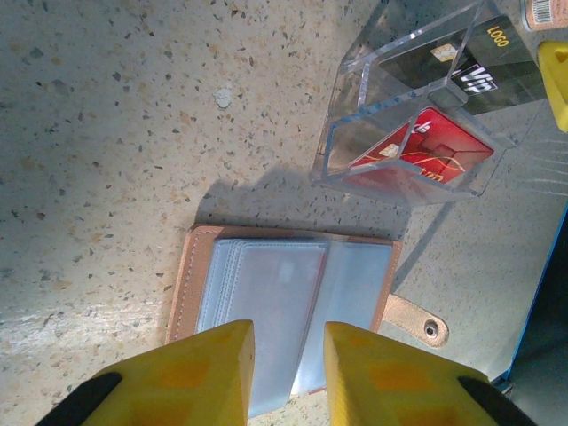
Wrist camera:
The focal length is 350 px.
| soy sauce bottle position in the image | not visible |
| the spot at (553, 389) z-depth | 23.7 inches |
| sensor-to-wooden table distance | not in this picture |
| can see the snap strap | yep |
